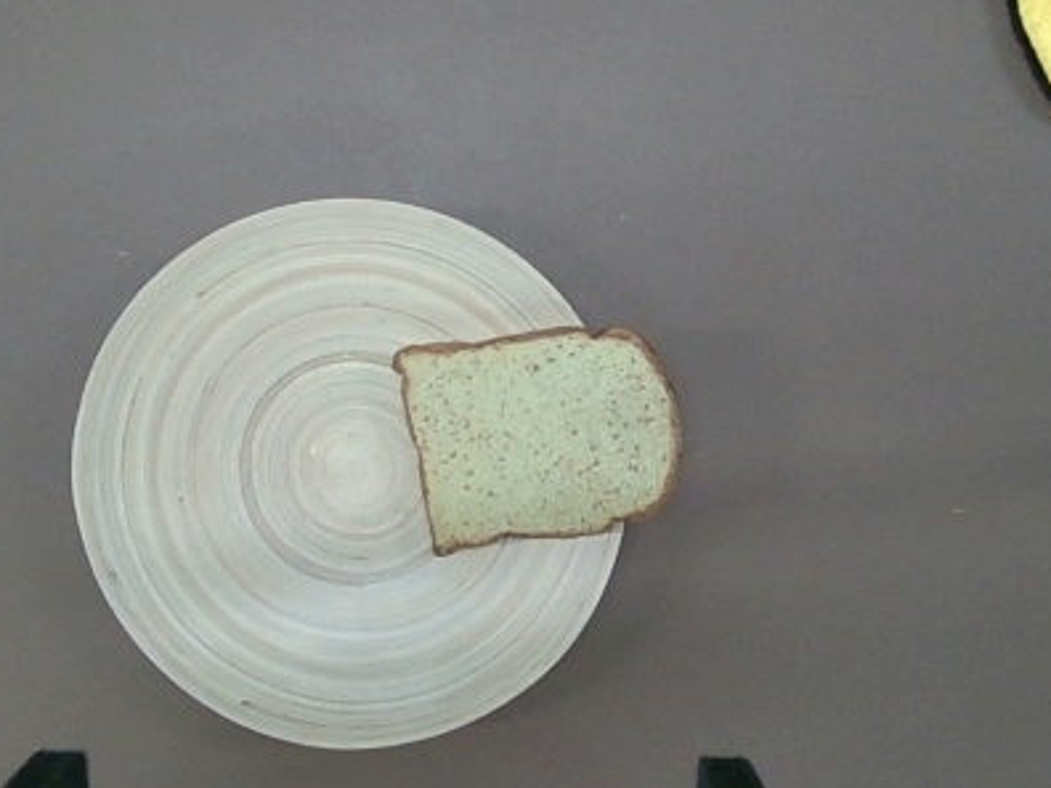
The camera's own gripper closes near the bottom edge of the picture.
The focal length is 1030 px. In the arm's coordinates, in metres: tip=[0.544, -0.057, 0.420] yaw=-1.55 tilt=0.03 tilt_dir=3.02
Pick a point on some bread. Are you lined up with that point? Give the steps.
Bread: at (545, 431)
Where the gripper would land: (446, 416)
Error right in the picture ≈ 0.052 m
Error up in the picture ≈ -0.006 m
Picture right, in the arm's axes = (cos(yaw), sin(yaw)) = (cos(-1.55), sin(-1.55)) = (0.021, -1.000)
Picture up, in the arm's axes = (-sin(yaw), cos(yaw)) = (1.000, 0.021)
Move = error right × picture right + error up × picture up = 0.052 × (0.021, -1.000) + (-0.006) × (1.000, 0.021) = (-0.005, -0.052) m
Target = tip + move = (0.544, -0.057) + (-0.005, -0.052) = (0.539, -0.109) m
Distance to move = √((-0.005)² + (-0.052)²) = 0.052 m
Lined up (within 0.02 m)? 0.052 ≥ 0.02, so no
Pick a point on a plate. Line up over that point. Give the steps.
Plate: at (245, 462)
Where the gripper would land: (446, 416)
Error right in the picture ≈ -0.114 m
Error up in the picture ≈ -0.028 m
Picture right, in the arm's axes = (cos(yaw), sin(yaw)) = (cos(-1.55), sin(-1.55)) = (0.021, -1.000)
Picture up, in the arm's axes = (-sin(yaw), cos(yaw)) = (1.000, 0.021)
Move = error right × picture right + error up × picture up = -0.114 × (0.021, -1.000) + (-0.028) × (1.000, 0.021) = (-0.030, 0.113) m
Target = tip + move = (0.544, -0.057) + (-0.030, 0.113) = (0.514, 0.056) m
Distance to move = √((-0.030)² + 0.113²) = 0.117 m
Lined up already (within 0.02 m)? 0.117 ≥ 0.02, so no
